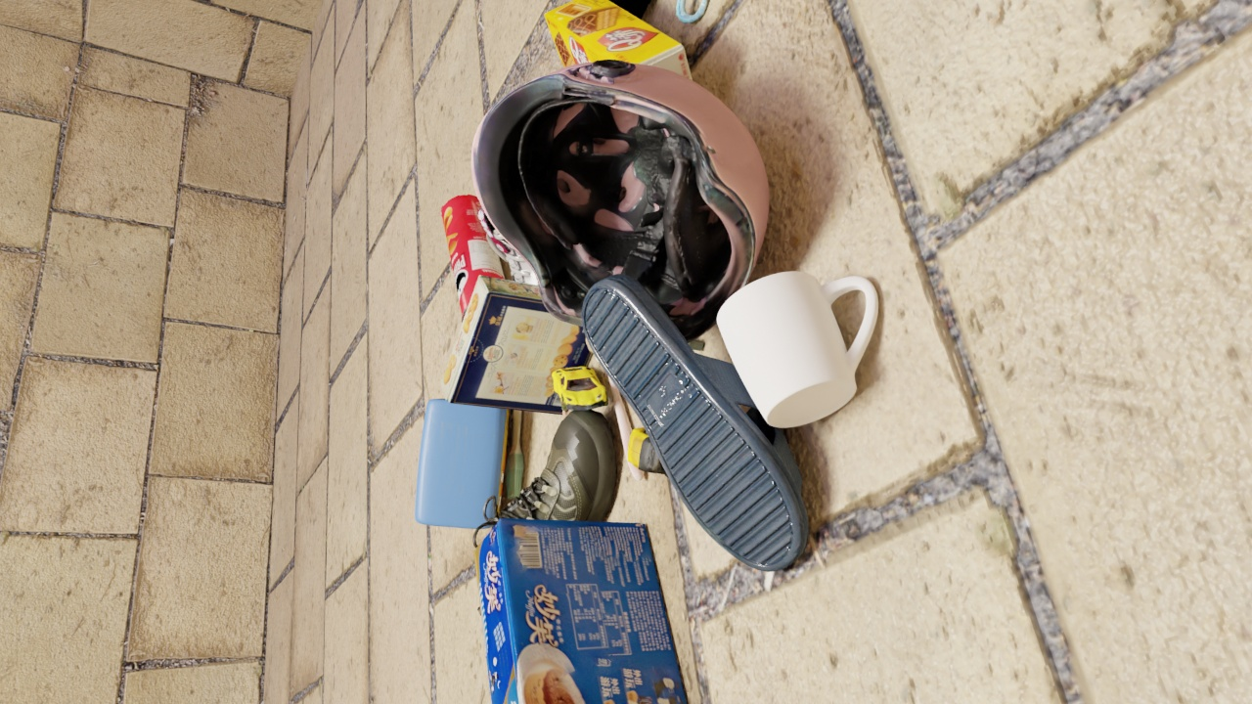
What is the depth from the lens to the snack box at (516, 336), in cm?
98.2
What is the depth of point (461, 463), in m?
1.11
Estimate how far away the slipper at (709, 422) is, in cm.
70.5
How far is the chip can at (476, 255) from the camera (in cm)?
126.0
